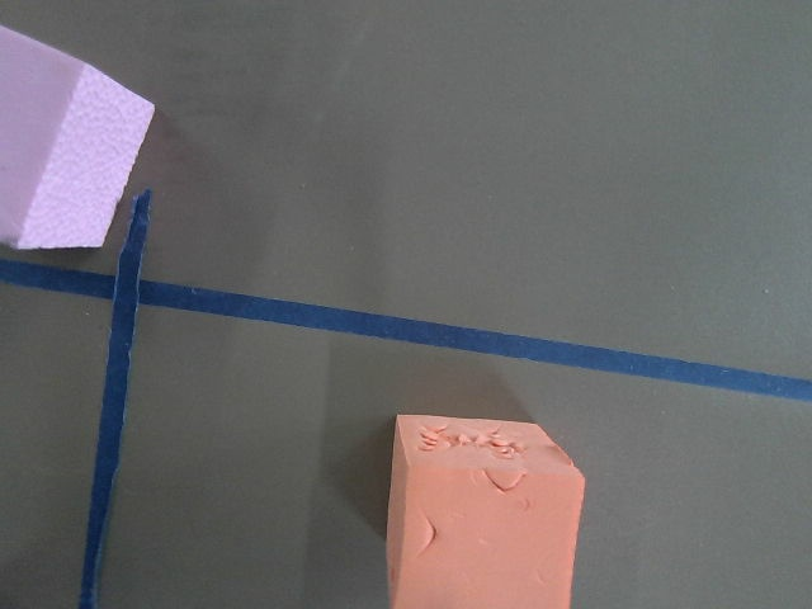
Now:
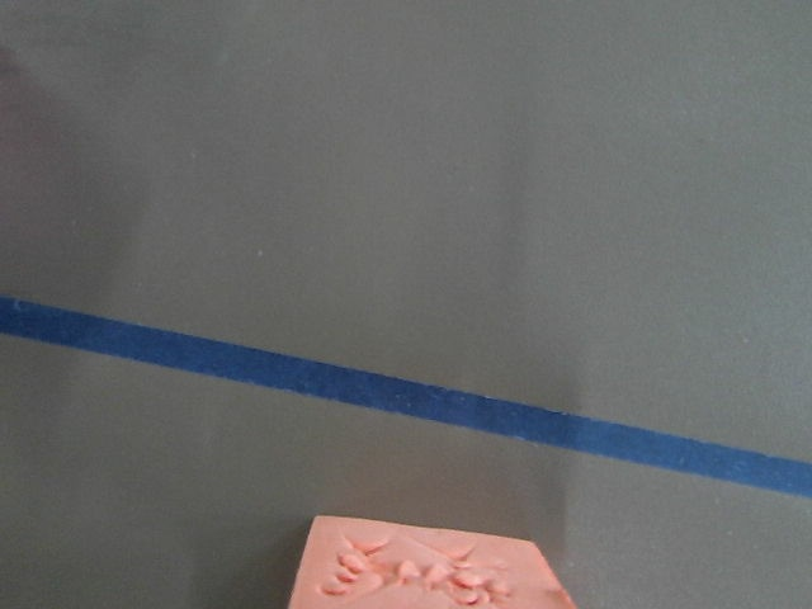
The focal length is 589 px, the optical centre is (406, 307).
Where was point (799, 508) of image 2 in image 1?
[709, 394]
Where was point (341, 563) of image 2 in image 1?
[424, 437]
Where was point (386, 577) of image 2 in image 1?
[452, 442]
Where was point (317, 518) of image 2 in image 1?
[398, 416]
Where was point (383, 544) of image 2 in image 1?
[445, 427]
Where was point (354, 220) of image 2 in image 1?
[412, 221]
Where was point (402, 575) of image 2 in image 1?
[461, 441]
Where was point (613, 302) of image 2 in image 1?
[585, 267]
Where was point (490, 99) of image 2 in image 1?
[500, 134]
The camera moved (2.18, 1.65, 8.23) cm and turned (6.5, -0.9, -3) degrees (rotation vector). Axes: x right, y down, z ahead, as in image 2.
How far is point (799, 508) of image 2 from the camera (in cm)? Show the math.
Match in image 1: (709, 394)
Lens distortion: small
With the camera's turn undone = (709, 394) rotated by (-6.5, 0.9, 3) degrees = (722, 481)
Disparity in x = 722 - 799 = -77 px
Pixels from centre = 722 - 406 = 316 px
Depth = (focal length * move right - pixels from centre * move ahead) / disparity = (589 * 2.18 - 316 * 8.23) / (-77) = (1284.02 - 2600.68) / (-77) = -1316.66 / (-77) = 17.1 cm
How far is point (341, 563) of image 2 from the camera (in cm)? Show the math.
Match in image 1: (424, 437)
Lens distortion: small
With the camera's turn undone = (424, 437) rotated by (-6.5, 0.9, 3) degrees = (425, 510)
Disparity in x = 425 - 341 = 84 px
Pixels from centre = 425 - 406 = 19 px
Depth = (focal length * move right - pixels from centre * move ahead) / disparity = (589 * 2.18 - 19 * 8.23) / 84 = (1284.02 - 156.37) / 84 = 1127.65 / 84 = 13.4 cm
